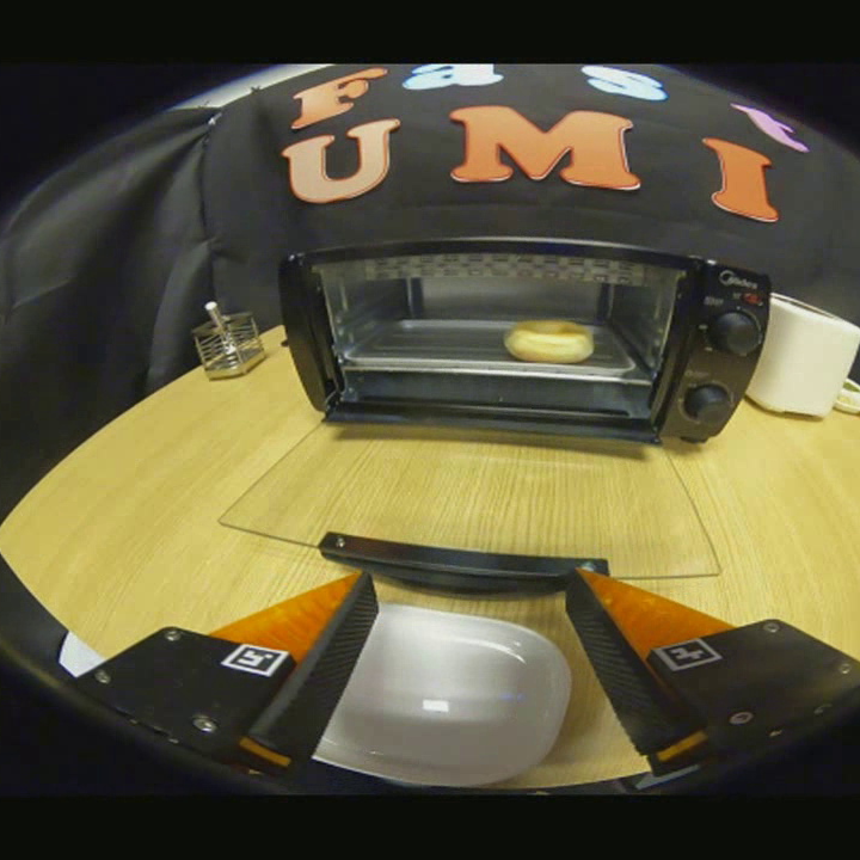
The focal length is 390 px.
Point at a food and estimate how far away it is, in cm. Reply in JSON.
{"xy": [548, 342], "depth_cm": 33.4}
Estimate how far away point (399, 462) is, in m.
0.353
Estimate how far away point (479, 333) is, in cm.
43.7
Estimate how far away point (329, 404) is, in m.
0.372
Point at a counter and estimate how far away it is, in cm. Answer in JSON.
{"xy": [148, 526], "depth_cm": 27.0}
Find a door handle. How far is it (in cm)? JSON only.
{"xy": [461, 561], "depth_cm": 20.8}
